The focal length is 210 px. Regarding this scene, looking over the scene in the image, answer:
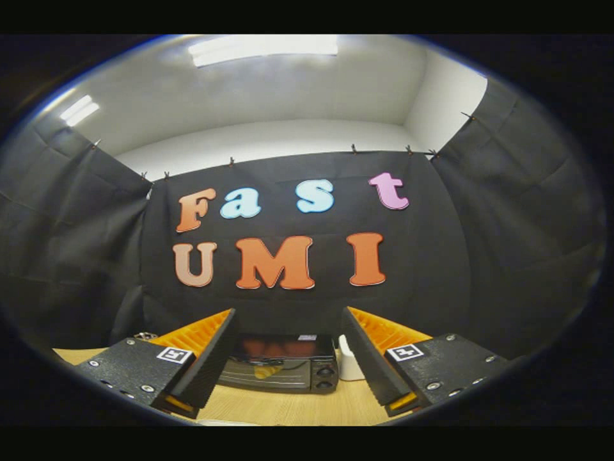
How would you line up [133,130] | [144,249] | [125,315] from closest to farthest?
[125,315]
[144,249]
[133,130]

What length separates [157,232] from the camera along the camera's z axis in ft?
3.56

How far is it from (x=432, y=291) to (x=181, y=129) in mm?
2735

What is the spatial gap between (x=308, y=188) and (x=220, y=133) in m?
1.44

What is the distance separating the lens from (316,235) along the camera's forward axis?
102.2 centimetres

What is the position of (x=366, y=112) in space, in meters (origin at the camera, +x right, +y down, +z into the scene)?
(0.671, -1.463, 1.858)

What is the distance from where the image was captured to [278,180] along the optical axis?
3.772ft

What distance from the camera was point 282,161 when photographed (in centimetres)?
119.5

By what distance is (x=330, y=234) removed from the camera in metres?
1.02

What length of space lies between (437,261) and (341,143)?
4.499ft

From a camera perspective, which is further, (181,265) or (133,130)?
(133,130)

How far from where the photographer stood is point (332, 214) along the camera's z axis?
1052 mm

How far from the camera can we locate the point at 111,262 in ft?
2.65

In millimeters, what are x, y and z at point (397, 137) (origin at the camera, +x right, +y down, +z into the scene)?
(916, -1057, 1759)

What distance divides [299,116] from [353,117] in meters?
0.59

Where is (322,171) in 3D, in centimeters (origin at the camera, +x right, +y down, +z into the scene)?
(9.3, -38.2, 114.7)

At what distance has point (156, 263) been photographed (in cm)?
102.2

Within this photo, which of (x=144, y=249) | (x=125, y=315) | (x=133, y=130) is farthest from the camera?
(x=133, y=130)

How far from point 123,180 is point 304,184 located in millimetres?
1215

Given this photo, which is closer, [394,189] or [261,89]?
[394,189]

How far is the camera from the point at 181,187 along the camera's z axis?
1195 mm

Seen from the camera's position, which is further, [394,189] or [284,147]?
[284,147]

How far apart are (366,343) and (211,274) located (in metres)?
1.07
